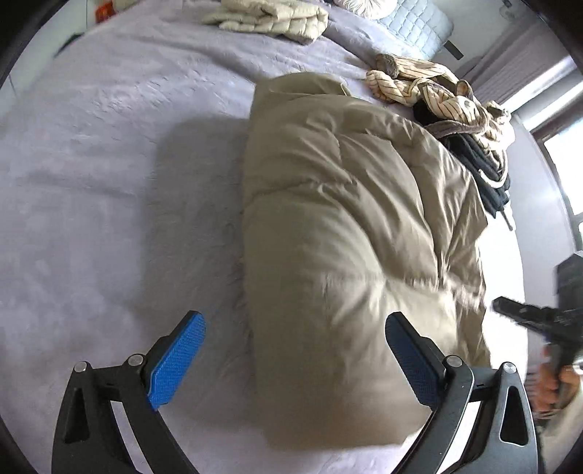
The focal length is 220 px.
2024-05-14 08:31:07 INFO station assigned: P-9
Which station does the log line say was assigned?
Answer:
The assigned station is P-9.
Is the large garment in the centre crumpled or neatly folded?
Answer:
The large garment is crumpled.
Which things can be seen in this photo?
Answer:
A large olive-beige garment, several other pieces of fabric, a grey cloth surface and black gripper parts with blue pads are visible.
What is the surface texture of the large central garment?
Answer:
Wrinkled, with puckered seams
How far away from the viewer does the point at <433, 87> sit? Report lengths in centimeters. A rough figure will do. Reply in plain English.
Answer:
About 37 cm.
